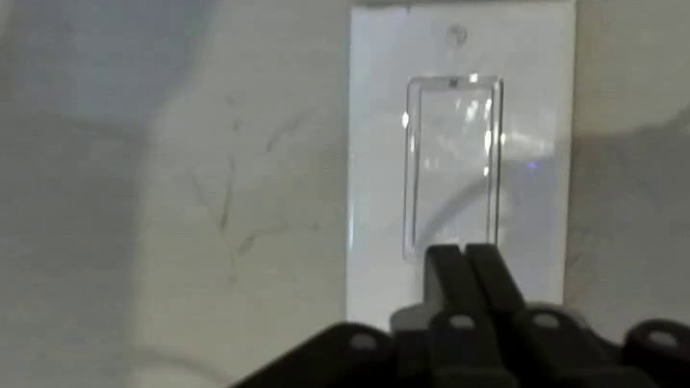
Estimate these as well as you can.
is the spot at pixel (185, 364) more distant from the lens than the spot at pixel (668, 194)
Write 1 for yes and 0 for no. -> 1
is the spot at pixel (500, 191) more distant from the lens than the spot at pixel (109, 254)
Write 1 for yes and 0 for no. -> 0
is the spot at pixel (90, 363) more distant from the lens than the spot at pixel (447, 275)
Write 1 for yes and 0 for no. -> 1
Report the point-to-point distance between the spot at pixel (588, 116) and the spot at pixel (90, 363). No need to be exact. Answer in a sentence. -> The actual distance between the spot at pixel (588, 116) and the spot at pixel (90, 363) is close to 23cm.
